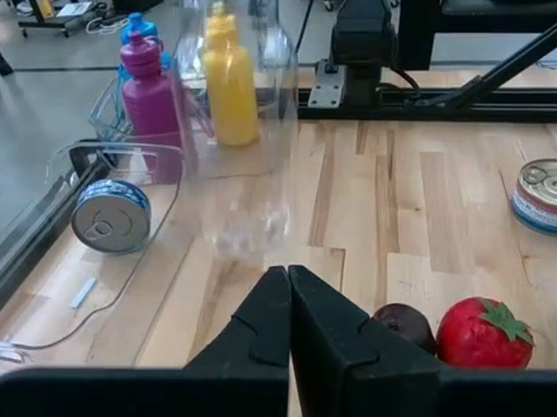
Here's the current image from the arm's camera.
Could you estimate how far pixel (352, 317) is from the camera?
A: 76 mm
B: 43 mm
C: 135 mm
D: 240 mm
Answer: A: 76 mm
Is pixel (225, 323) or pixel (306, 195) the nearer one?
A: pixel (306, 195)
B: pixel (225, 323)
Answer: B: pixel (225, 323)
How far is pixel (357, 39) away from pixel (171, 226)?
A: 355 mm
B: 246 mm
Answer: A: 355 mm
